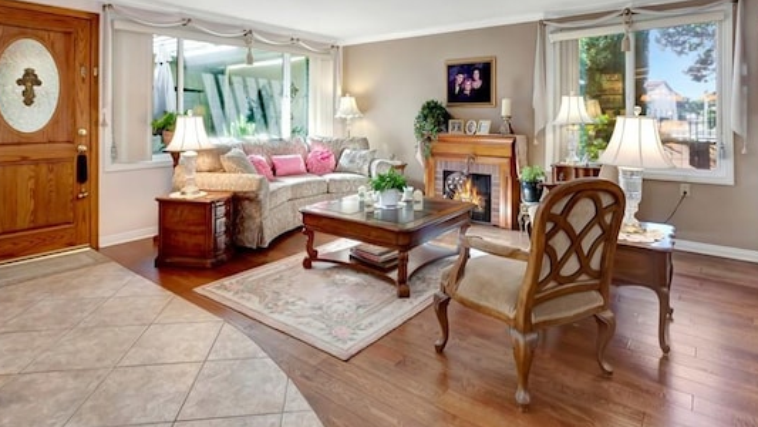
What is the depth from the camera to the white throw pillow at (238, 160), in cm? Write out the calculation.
Opposite edges: (220, 156), (257, 173)
Physical size parallel to the image plane ≈ 38.8 cm
Size in pixels = √((257 - 220)² + (173 - 156)²) = 41 px
Focal length ≈ 440 px
Depth = focal length × physical size / size in pixels = 440 × 38.8 / 41 = 416.4 cm
